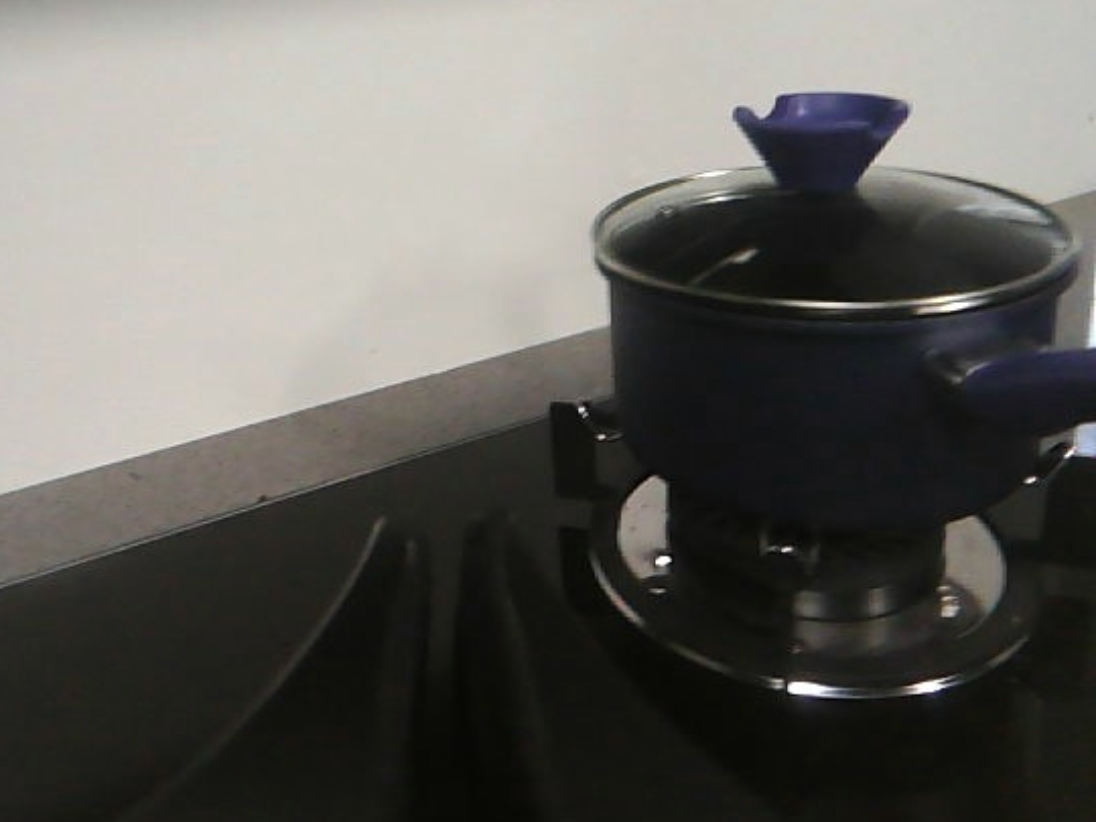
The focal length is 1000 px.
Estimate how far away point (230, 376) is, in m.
0.571
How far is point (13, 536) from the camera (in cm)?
50.5
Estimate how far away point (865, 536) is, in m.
0.347
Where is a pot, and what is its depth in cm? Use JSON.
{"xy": [833, 329], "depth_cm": 30.5}
